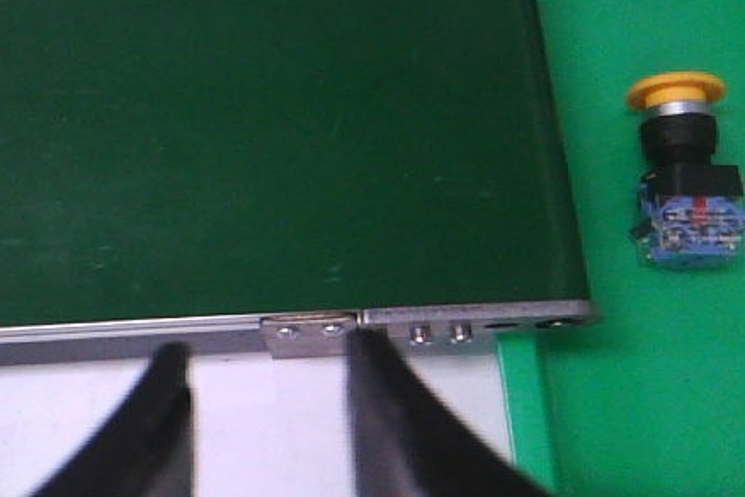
**Question:** If an object at the centre and the button at column 681, row 172 were listed from left to right, would the button at column 681, row 172 be listed after or before the centre object?
**Answer:** after

**Question:** Relative to the button at column 681, row 172, is a leftward gripper move in the camera view a move toward or away from it?
**Answer:** away from

